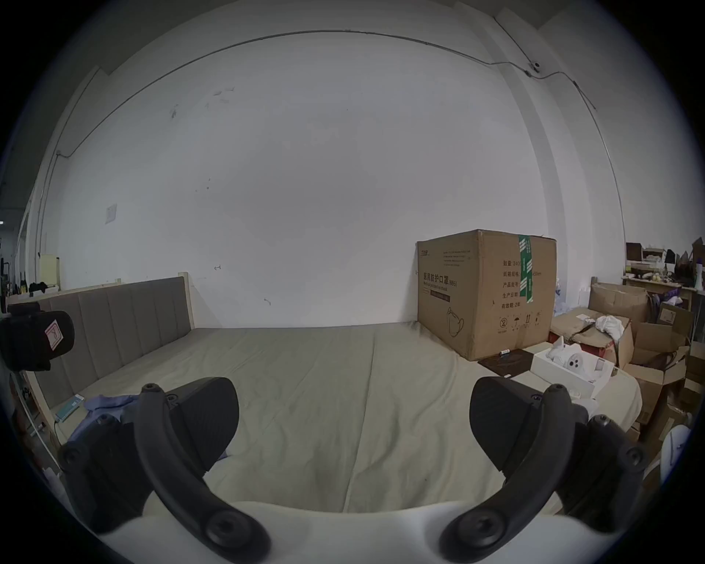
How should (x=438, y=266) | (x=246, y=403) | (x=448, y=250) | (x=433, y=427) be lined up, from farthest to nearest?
(x=438, y=266) → (x=448, y=250) → (x=246, y=403) → (x=433, y=427)

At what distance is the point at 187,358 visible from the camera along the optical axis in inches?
26.68

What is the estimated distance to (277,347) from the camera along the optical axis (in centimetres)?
87.9

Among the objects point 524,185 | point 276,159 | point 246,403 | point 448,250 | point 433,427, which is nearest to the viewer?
point 433,427

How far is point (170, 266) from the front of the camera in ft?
3.55

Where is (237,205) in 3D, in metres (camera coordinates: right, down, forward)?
(-0.708, -0.475, 1.101)

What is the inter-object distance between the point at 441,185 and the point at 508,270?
803 millimetres

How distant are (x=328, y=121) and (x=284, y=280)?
1069 mm

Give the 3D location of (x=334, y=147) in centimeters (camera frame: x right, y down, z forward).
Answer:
(-11.1, -83.9, 112.1)

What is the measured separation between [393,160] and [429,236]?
53.5 centimetres

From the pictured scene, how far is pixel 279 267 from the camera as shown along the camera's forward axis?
1166mm

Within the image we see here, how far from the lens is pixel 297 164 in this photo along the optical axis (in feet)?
3.65

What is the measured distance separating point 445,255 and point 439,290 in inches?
7.16

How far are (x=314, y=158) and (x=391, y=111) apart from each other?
662 millimetres

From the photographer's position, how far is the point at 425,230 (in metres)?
1.22

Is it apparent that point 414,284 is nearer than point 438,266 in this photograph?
No

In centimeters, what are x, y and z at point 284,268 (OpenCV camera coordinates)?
(-39.4, -8.0, 116.9)

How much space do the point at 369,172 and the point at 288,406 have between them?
1.24 meters

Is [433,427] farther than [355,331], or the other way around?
[355,331]

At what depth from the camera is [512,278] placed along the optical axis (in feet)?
2.15

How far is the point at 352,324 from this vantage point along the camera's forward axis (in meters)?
1.23

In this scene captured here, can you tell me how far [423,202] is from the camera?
1.20 m

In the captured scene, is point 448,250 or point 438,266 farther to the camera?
point 438,266
